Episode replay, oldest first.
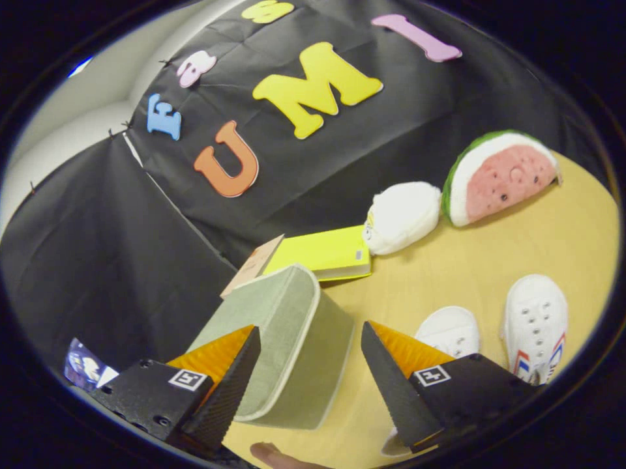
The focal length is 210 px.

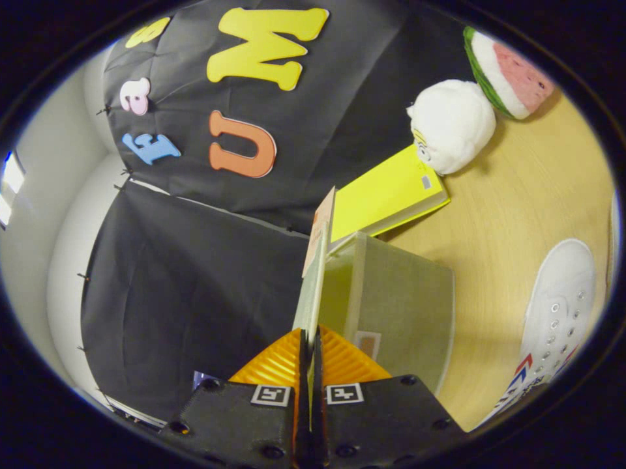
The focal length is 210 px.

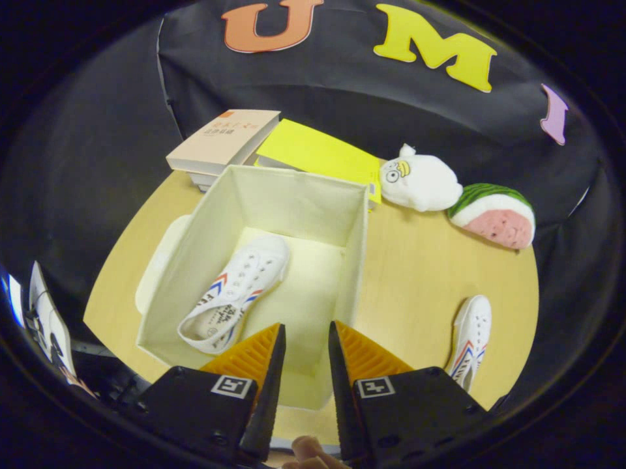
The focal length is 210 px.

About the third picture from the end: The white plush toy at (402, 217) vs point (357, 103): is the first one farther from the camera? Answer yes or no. No
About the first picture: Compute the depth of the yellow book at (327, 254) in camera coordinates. 47.1 centimetres
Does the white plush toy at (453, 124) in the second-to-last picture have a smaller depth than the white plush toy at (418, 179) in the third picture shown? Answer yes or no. Yes
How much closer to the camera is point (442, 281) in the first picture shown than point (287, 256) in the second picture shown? 71.7 centimetres
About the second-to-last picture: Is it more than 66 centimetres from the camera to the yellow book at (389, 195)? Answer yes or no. No
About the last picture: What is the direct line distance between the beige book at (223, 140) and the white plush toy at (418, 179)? 40.4 centimetres
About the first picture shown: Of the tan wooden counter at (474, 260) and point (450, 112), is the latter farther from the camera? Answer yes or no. Yes
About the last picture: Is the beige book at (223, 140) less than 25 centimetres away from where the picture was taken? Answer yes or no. No
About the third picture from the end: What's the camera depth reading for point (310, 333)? 22.6 centimetres
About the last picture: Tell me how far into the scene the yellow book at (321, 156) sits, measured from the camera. 40.0 centimetres
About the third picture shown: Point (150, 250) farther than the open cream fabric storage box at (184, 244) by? 13.6 centimetres
